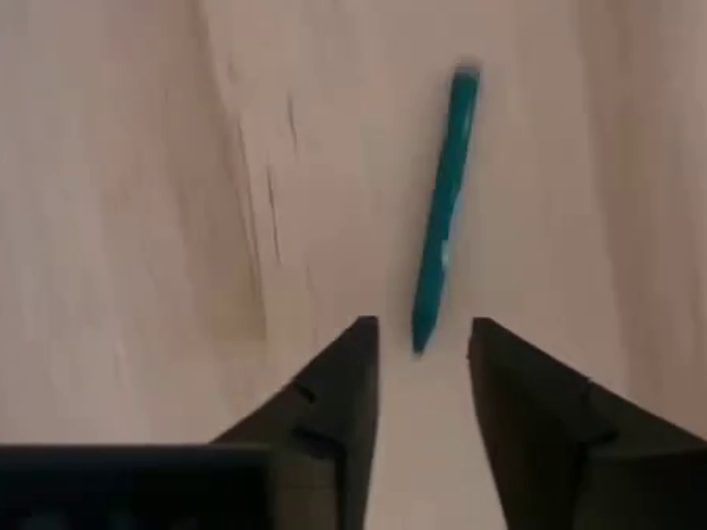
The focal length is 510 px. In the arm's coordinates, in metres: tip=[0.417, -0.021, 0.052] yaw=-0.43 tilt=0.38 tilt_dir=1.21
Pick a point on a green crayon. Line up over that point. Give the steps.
Green crayon: pixel (442, 210)
Where the gripper would land: (418, 311)
Error right in the image ~ 0.007 m
Error up in the image ~ 0.032 m
Image right, in the arm's axes = (cos(yaw), sin(yaw)) = (cos(-0.43), sin(-0.43)) = (0.909, -0.417)
Image up, in the arm's axes = (-sin(yaw), cos(yaw)) = (0.417, 0.909)
Move = error right * image right + error up * image up = 0.007 * (0.909, -0.417) + 0.032 * (0.417, 0.909) = (0.020, 0.026) m
Goal = tip + move = (0.417, -0.021) + (0.020, 0.026) = (0.437, 0.005) m
Length of the move = sqrt(0.020**2 + 0.026**2) = 0.033 m
Already lined up (within 0.02 m)? 0.033 >= 0.02, so no
